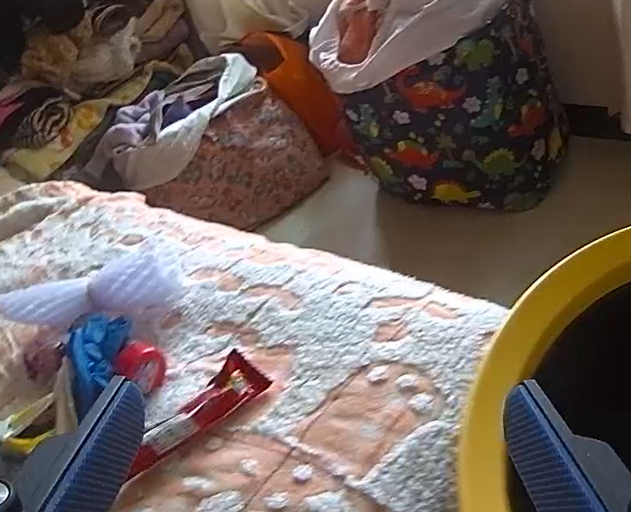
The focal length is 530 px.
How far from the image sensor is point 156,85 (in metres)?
1.702

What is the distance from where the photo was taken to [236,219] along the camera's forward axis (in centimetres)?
142.7

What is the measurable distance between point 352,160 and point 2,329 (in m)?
1.282

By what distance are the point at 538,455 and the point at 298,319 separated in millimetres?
237

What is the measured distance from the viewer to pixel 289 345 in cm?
31.0

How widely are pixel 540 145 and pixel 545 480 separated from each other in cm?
112.2

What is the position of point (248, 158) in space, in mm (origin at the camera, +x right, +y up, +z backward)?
(-177, 257, -1378)

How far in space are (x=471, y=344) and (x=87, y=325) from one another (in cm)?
23.6

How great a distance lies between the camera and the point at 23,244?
591 millimetres

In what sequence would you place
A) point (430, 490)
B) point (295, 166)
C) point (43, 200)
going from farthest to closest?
point (295, 166), point (43, 200), point (430, 490)

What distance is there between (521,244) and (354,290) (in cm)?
82.6

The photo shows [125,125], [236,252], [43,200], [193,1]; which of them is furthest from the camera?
[193,1]

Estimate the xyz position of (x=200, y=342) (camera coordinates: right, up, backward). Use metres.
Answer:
(-0.075, -0.057, -0.340)

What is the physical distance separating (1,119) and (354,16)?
1162mm

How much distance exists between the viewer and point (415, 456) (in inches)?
9.09

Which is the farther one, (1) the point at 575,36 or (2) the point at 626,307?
(1) the point at 575,36

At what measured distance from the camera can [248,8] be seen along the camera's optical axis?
1558 mm

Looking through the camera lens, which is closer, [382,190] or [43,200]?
[43,200]

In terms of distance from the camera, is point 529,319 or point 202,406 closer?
point 529,319

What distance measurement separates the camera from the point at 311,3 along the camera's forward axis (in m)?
1.599

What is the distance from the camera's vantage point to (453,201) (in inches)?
46.23

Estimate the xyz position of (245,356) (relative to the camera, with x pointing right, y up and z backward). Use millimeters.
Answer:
(-42, -61, -316)

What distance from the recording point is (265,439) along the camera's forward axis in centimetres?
25.8
